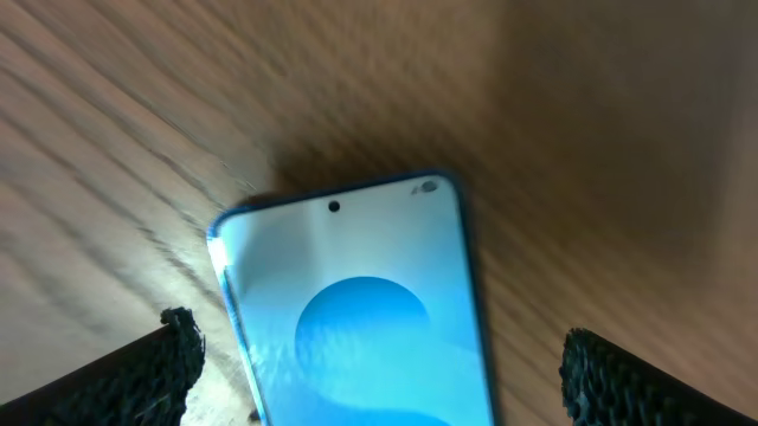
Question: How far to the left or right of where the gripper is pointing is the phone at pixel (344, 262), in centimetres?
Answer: Left: 1.1 cm.

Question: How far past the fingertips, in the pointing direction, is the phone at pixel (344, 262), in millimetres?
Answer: 29 mm.

